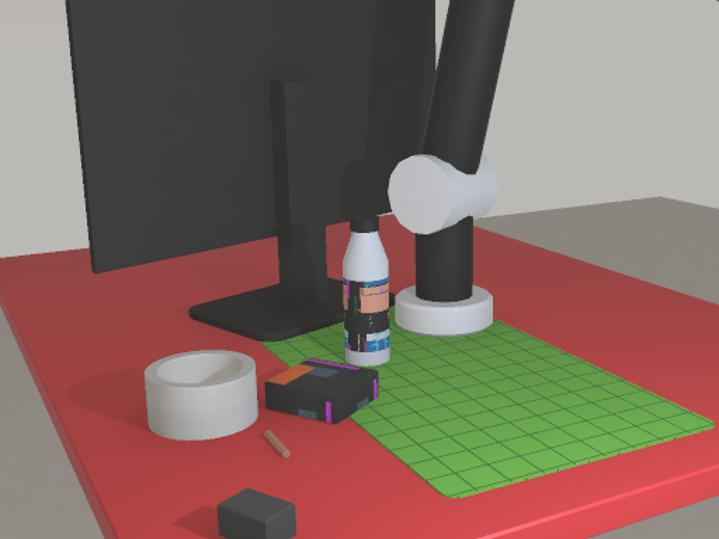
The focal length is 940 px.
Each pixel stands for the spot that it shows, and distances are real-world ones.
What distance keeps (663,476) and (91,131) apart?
0.62 m

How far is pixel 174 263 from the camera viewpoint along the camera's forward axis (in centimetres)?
144.2

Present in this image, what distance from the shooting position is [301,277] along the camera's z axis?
1.14 m

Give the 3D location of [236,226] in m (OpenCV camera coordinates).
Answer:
(-0.140, -0.049, 1.092)

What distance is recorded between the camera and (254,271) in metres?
1.38

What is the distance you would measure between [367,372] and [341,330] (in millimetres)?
219

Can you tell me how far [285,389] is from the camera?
0.85m

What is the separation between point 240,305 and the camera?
46.05 inches

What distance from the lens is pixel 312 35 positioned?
1125mm

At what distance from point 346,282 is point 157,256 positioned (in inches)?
8.35

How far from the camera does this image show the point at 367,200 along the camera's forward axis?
1.23m

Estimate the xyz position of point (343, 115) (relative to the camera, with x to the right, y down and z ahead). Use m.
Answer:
(-0.020, -0.191, 1.180)

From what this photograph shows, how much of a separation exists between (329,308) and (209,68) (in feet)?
1.03

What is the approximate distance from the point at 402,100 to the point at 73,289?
0.51 metres

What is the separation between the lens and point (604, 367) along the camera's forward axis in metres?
0.96

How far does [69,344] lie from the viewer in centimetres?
107.7

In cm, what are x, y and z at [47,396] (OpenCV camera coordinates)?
(-30.4, 12.4, 94.3)
